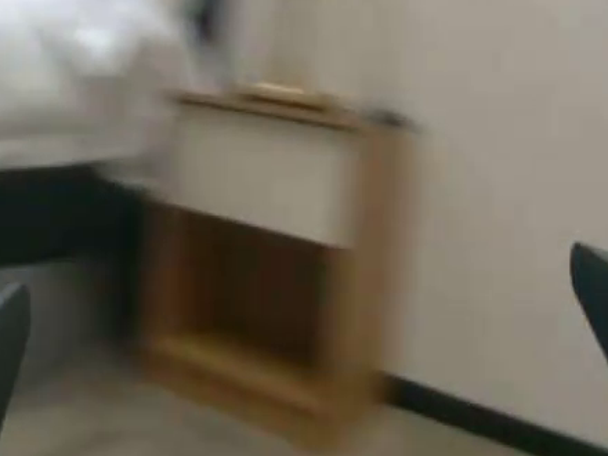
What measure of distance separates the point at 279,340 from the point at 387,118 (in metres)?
0.413

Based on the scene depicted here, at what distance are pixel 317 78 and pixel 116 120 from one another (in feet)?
1.701

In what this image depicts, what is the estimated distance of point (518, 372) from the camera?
4.442 feet

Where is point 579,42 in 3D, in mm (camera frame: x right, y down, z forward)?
(502, -257, 1285)

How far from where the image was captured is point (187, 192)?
4.117 feet

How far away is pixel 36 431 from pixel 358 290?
0.570 m

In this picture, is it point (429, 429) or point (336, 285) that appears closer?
point (336, 285)

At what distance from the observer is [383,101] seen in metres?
1.447

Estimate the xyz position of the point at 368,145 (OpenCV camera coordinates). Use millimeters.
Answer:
(107, -106, 1174)

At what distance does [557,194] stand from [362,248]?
0.391 m

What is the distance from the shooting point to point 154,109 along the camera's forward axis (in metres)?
1.230

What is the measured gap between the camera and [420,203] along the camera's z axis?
142.0cm

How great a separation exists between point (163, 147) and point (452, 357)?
656mm

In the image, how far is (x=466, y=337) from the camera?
1.392 meters

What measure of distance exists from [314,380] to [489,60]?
57.7cm

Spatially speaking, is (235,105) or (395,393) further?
(395,393)

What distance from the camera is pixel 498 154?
4.437 feet

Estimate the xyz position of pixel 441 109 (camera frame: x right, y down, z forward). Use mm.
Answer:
(273, -179, 1395)

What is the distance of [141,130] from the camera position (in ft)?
3.929

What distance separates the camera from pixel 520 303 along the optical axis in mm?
1347
